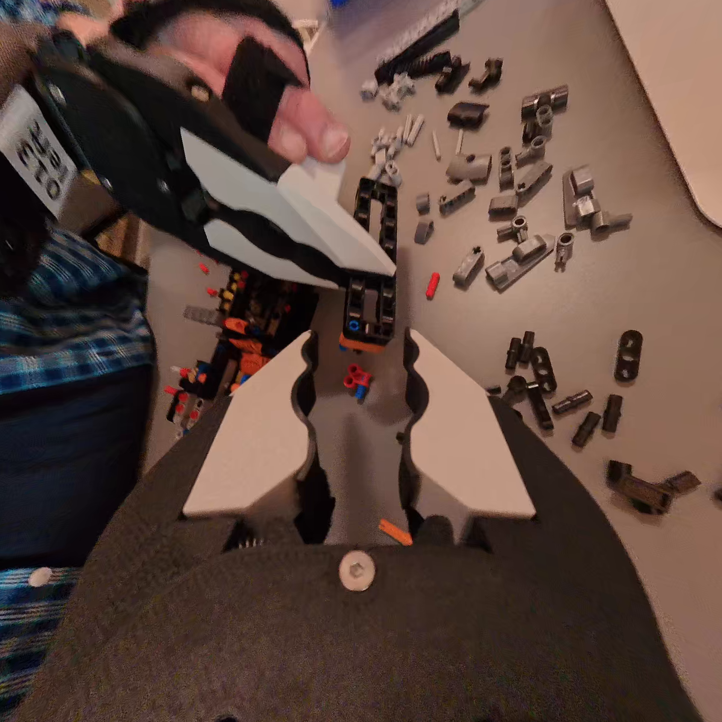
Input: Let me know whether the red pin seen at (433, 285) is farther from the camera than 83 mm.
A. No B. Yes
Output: B
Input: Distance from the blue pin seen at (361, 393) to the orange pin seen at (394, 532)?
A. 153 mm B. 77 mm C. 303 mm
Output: B
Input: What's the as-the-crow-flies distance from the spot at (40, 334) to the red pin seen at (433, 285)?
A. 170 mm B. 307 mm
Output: B
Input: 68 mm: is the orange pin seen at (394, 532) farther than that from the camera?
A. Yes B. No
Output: A
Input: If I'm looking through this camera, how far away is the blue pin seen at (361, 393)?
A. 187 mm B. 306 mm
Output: A
